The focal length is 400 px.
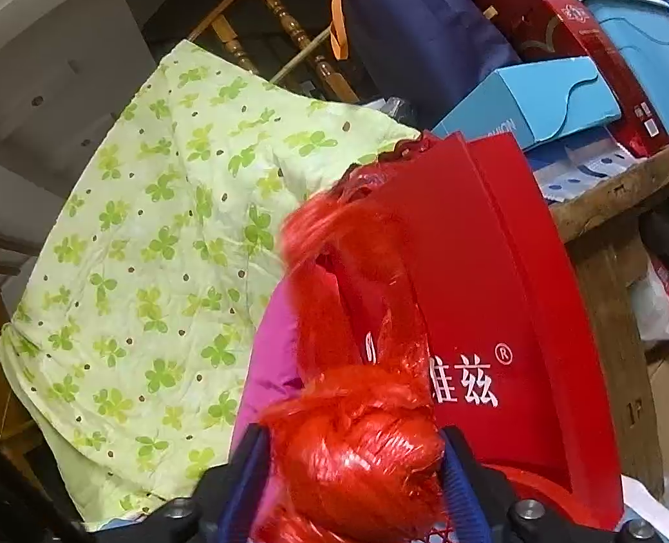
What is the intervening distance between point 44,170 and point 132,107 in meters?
2.315

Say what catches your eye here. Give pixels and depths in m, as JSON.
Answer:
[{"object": "round wooden table", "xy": [663, 181], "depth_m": 0.440}]

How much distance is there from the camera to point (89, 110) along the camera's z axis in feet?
8.576

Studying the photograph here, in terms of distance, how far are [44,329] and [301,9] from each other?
161.3 centimetres

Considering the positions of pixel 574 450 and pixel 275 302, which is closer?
pixel 574 450

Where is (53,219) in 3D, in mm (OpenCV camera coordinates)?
(-2866, -640, 3313)

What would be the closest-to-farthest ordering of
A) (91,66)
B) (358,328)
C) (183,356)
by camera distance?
(358,328) < (183,356) < (91,66)

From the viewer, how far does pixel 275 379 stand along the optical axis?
401mm

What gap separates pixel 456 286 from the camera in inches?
9.79

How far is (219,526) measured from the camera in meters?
0.068

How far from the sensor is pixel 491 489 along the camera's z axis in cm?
7.8

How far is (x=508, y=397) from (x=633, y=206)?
429mm

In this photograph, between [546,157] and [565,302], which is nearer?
[565,302]

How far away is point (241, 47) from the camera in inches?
52.62

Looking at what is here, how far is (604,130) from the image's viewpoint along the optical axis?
1.611ft

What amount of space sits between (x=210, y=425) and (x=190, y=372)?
170 mm

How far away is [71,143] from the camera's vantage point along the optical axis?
108.05 inches

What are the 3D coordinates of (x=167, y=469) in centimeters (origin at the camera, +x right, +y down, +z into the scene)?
(-44.4, 50.2, 87.5)
